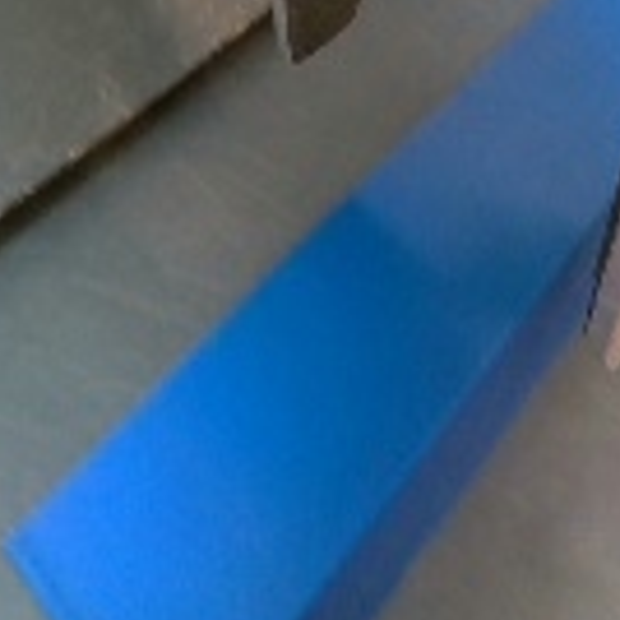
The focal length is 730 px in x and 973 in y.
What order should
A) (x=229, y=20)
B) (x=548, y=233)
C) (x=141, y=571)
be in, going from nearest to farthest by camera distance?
(x=141, y=571) < (x=548, y=233) < (x=229, y=20)

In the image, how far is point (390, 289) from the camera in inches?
4.96

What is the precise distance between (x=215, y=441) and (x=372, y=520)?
1.02 inches

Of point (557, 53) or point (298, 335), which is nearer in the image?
point (298, 335)

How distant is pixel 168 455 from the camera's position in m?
0.11

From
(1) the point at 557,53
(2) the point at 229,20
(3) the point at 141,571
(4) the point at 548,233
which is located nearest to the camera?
(3) the point at 141,571

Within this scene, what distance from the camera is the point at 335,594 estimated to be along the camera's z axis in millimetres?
109

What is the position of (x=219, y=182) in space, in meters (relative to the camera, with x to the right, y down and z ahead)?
(-0.023, -0.025, 0.191)

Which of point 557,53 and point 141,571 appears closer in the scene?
point 141,571

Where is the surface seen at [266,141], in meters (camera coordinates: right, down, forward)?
(-0.011, -0.034, 0.197)

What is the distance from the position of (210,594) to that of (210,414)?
0.02m

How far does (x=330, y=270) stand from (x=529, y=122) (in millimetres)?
50

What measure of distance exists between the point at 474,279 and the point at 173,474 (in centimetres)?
5.6

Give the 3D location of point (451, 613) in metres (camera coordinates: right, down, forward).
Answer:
(0.027, 0.043, 0.136)

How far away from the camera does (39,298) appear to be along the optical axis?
17.6 centimetres

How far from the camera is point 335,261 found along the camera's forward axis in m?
0.13

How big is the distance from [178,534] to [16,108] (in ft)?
0.34

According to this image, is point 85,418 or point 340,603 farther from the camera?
point 85,418

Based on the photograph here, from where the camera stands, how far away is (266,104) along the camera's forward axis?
0.670 ft

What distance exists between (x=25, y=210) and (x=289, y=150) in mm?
66

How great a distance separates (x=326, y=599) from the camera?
0.11m

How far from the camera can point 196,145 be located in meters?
0.20

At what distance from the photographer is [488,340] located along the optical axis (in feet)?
0.39
